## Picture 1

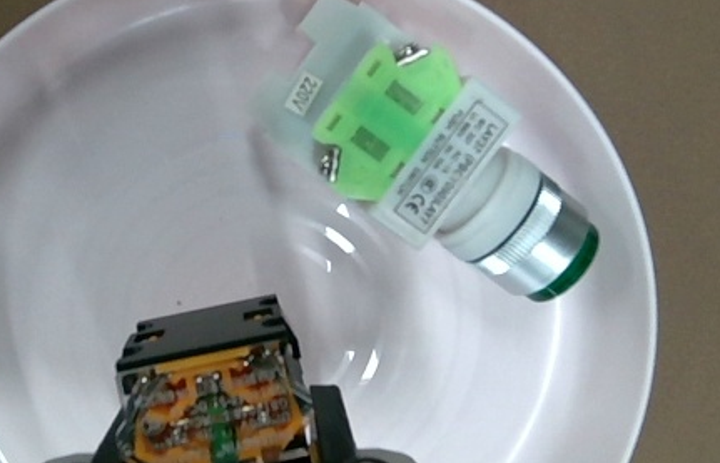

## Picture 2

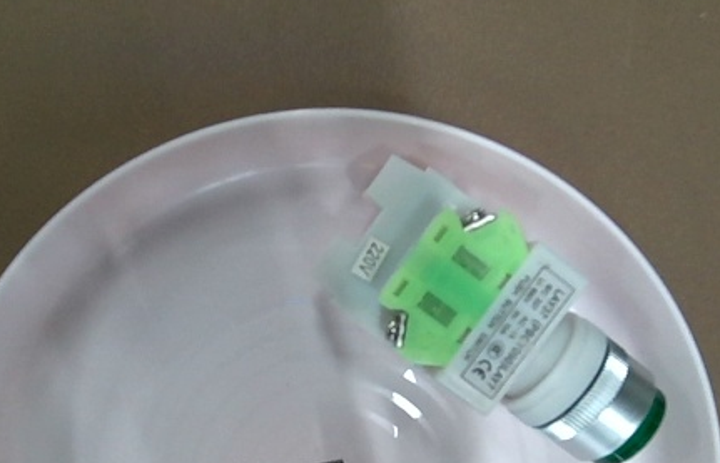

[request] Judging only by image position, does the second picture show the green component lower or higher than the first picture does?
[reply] lower
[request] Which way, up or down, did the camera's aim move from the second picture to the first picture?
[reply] down
